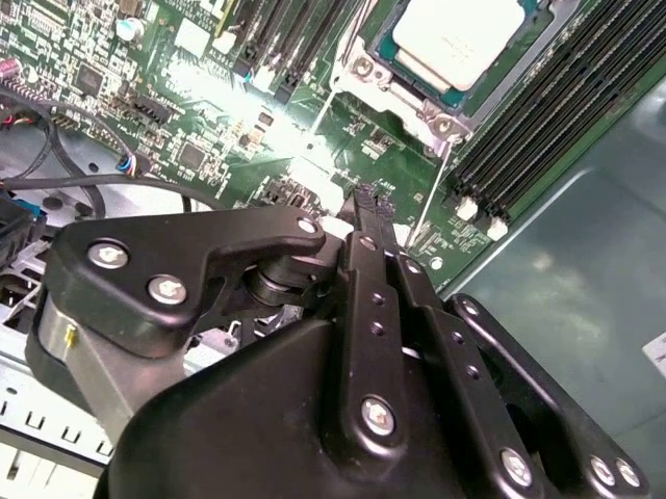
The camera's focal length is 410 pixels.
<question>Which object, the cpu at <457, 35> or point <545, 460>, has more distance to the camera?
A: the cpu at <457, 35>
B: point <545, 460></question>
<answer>A</answer>
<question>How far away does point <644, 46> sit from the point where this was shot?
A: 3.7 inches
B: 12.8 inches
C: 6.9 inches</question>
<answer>C</answer>
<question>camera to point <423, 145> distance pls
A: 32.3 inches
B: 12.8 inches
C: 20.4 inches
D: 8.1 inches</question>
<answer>D</answer>
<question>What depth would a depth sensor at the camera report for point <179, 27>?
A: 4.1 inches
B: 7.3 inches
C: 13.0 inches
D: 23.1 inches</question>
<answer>B</answer>
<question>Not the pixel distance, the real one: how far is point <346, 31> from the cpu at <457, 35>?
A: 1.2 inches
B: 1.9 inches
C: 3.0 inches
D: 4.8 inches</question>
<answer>B</answer>
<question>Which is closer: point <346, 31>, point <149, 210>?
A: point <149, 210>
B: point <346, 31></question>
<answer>B</answer>
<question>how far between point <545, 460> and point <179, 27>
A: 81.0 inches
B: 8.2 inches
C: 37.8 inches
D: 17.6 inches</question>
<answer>B</answer>
